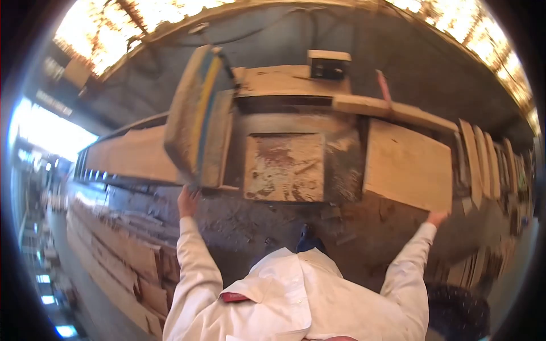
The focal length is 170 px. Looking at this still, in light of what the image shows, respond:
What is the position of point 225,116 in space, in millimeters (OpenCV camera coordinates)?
(-189, -221, 573)

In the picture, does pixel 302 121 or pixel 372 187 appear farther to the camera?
pixel 302 121

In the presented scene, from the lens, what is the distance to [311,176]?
2.188ft

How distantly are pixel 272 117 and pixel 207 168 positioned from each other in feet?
1.268

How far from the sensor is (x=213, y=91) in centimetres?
57.4

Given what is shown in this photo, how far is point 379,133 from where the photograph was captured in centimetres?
60.3

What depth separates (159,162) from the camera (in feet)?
2.621

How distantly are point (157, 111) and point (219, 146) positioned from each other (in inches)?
38.88

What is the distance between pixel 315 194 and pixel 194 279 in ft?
1.661

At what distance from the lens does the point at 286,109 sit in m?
0.759

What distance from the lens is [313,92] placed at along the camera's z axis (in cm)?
73.1

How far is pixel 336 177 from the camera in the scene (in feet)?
2.091

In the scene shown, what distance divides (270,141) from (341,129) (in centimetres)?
29.8

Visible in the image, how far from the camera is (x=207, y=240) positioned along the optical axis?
154.0 centimetres

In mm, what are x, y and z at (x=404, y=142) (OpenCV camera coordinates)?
(522, -151, 574)

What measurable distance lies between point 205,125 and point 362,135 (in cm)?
61.4

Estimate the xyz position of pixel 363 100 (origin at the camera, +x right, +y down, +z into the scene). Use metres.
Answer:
(0.332, -0.306, 0.570)

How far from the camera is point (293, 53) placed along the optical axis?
1139 millimetres

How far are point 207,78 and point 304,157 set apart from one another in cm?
47.4
